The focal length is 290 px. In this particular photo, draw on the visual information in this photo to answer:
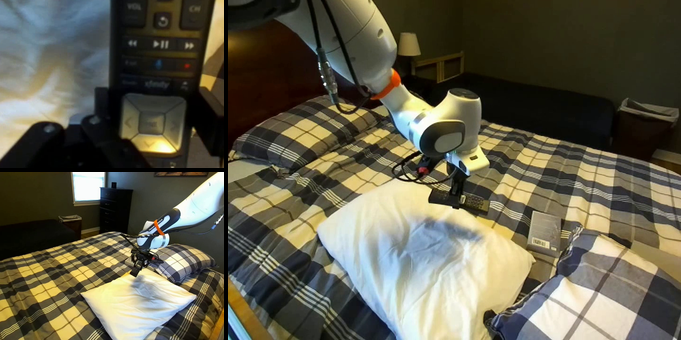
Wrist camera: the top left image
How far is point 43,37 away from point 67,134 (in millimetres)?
147

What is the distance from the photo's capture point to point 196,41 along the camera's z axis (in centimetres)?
13.9

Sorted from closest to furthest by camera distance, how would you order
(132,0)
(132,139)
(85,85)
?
1. (132,0)
2. (132,139)
3. (85,85)

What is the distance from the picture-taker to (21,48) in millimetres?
251

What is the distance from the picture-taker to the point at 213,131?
13.9 cm

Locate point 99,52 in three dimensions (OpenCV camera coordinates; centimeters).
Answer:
(-1.1, -2.8, 26.3)

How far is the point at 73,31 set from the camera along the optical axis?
0.826 feet

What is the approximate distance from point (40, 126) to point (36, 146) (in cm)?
1.3

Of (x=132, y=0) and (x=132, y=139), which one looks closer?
(x=132, y=0)

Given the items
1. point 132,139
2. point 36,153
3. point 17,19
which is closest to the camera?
point 36,153

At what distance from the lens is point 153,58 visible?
143mm

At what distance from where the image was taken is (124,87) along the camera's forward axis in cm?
14.9

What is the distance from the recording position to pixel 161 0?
0.13 meters

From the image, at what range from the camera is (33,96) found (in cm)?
27.0

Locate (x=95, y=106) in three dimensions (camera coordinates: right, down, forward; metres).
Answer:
(-0.008, 0.011, 0.142)

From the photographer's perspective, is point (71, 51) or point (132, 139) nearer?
point (132, 139)

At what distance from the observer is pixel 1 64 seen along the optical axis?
0.26m

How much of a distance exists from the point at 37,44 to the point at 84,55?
0.04m

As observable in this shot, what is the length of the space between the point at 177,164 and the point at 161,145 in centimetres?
1.5

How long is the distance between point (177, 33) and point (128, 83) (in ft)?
0.11

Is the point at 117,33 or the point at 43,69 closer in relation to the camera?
the point at 117,33

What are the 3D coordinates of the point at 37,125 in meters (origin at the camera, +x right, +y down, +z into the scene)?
(-0.030, 0.017, 0.117)

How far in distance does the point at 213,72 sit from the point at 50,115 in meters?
0.20
